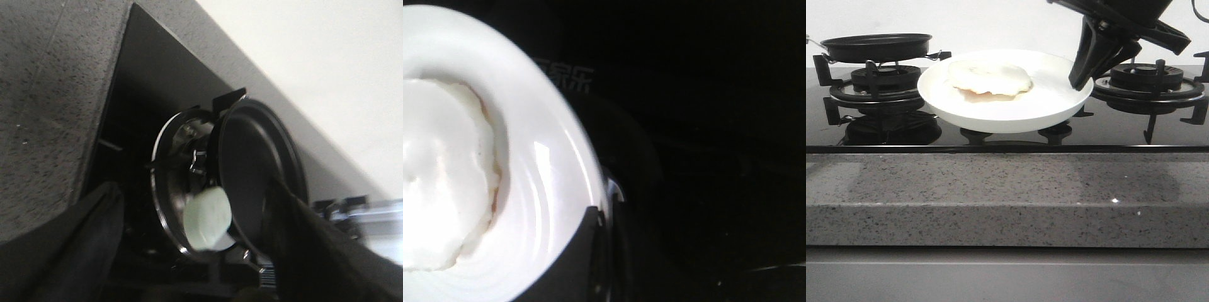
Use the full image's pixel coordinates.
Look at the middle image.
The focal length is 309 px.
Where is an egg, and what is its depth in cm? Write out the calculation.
Pixel: (441, 189)
Edge pixels: (451, 84), (451, 266)
Size in pixels = 266 - 84 = 182 px
True size: about 8.1 cm
Distance from the camera = focal length * true size / size in pixels = 309 * 8.1 / 182 = 13.8 cm
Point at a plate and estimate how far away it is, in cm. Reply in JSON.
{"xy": [542, 189], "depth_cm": 12.9}
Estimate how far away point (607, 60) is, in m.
0.189
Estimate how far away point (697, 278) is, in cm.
16.2
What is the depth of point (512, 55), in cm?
12.0
